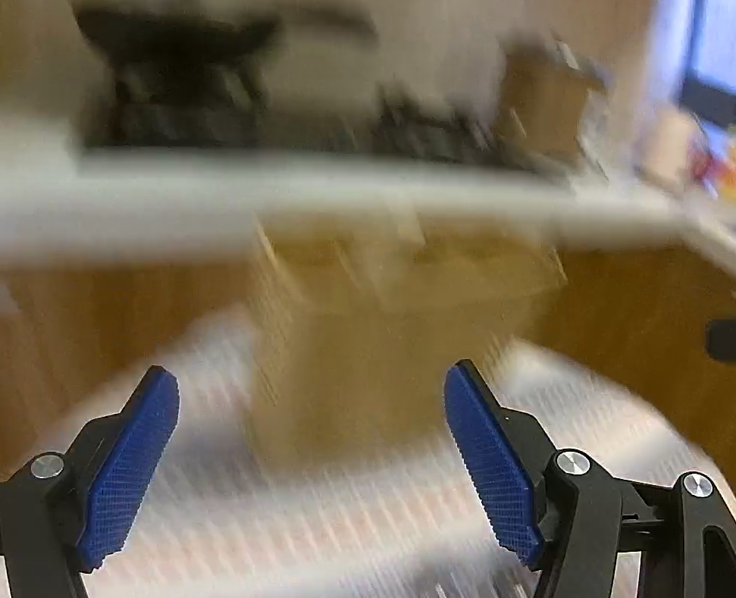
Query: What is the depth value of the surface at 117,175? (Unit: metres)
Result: Maybe 0.356m.
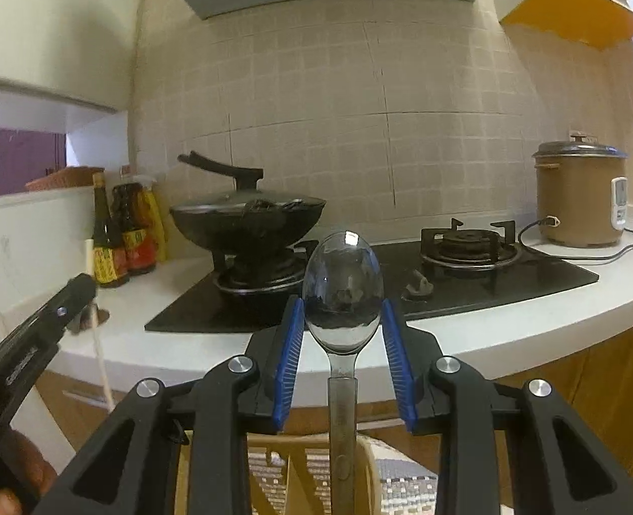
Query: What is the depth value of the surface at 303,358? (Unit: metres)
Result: Maybe 0.330m.
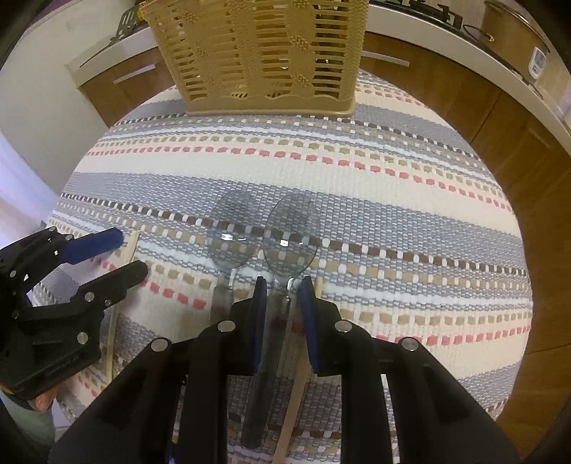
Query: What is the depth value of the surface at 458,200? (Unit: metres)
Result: Maybe 0.147m.
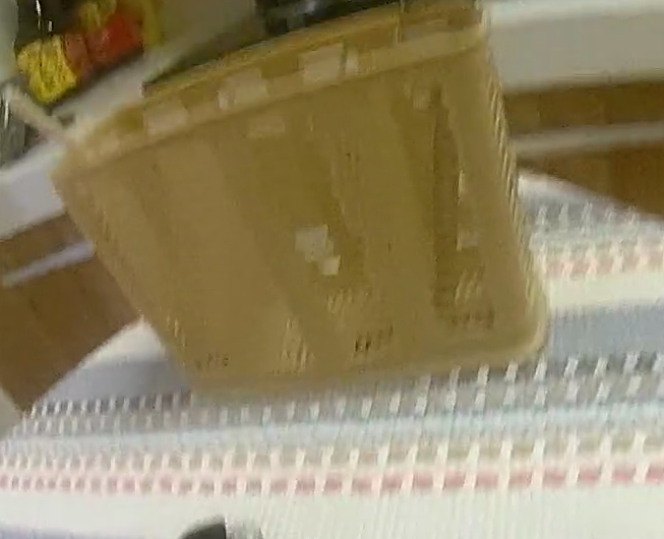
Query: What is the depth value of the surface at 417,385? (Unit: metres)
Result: Maybe 0.279m.
